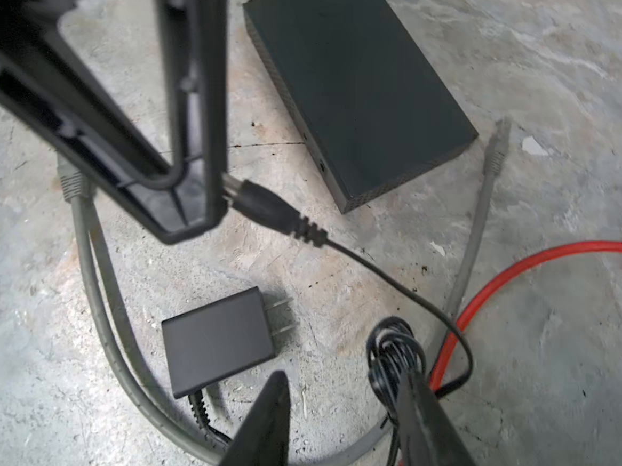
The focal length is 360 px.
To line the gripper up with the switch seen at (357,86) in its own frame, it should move 1.3cm to the right and 3.3cm up.
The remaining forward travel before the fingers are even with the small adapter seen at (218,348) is 6.2cm.
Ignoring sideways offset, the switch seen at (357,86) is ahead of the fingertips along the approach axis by 18.3cm.
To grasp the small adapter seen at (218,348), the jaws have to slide left.
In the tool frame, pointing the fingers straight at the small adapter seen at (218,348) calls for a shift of 5.8cm to the left and 5.8cm down.
